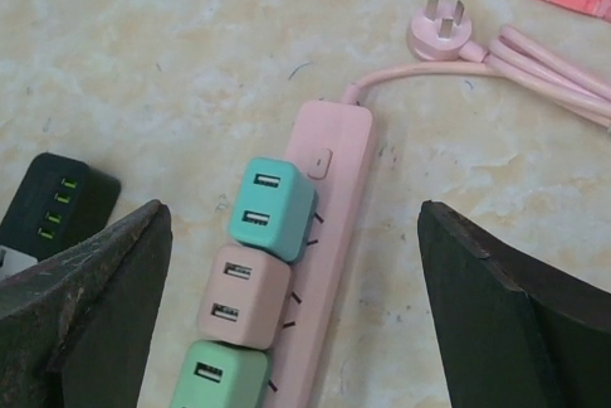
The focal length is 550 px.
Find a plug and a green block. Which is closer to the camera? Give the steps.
Plug: at (439, 28), depth ≈ 31.8 cm
Green block: at (224, 374), depth ≈ 22.0 cm
Comparison: 22.0 < 31.8
Closer to the camera: green block
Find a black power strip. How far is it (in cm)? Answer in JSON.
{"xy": [66, 198], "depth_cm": 33.1}
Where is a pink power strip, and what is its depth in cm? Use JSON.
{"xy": [332, 137], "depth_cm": 30.2}
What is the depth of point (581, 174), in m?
0.291
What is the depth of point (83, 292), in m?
0.090
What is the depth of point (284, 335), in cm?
26.3
